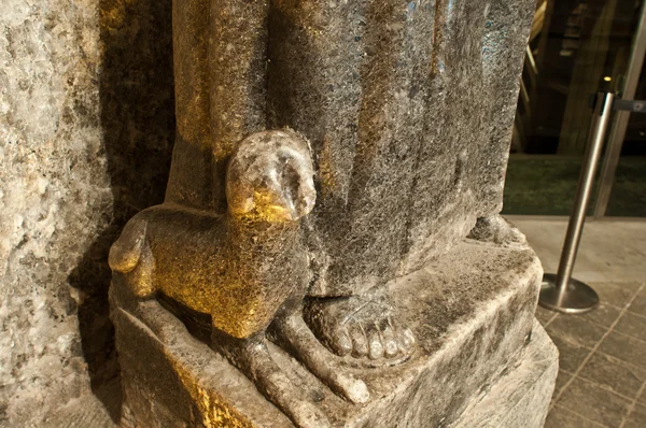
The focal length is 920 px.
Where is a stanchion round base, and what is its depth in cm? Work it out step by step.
Pixel: (571, 297)
Edges: (541, 290), (598, 302)
Size in the image = sqrt((598 - 541)**2 + (302 - 290)**2) = 58 px
Actual size ~ 27.9 cm
Distance = focal length * actual size / size in the image = 920 * 27.9 / 58 = 442.6 cm
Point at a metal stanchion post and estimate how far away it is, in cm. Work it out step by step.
Pixel: (564, 282)
Edges: (562, 310), (605, 93)
Size in the image = sqrt((605 - 562)**2 + (310 - 93)**2) = 221 px
Actual size ~ 105.5 cm
Distance = focal length * actual size / size in the image = 920 * 105.5 / 221 = 439.2 cm
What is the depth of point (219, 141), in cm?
218.3
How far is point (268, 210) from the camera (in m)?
2.017
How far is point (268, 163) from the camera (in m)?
2.001
